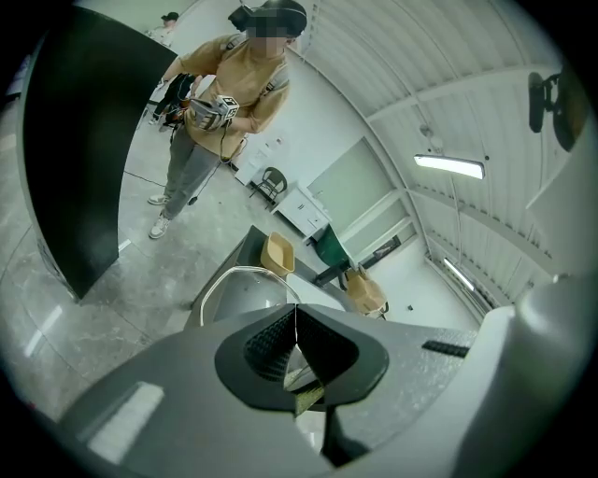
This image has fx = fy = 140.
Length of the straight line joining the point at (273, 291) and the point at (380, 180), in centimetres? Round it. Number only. 375
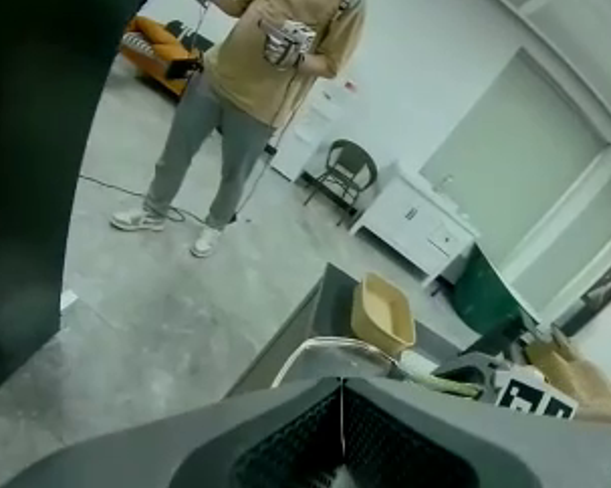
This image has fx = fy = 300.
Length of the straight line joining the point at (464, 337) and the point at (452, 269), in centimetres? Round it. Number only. 79
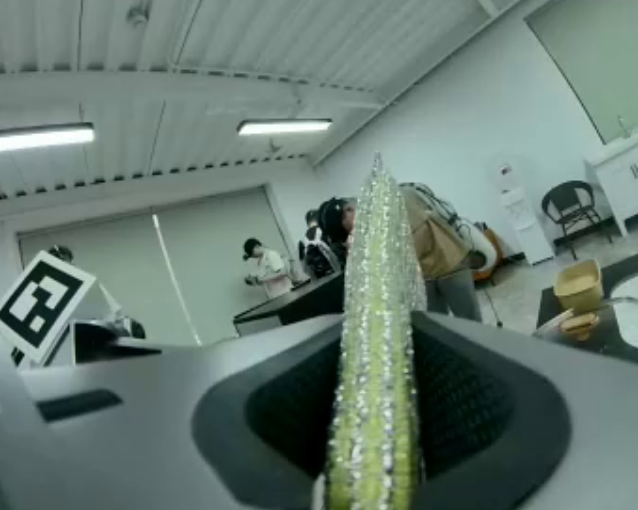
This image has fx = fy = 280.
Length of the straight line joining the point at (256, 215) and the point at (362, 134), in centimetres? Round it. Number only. 212
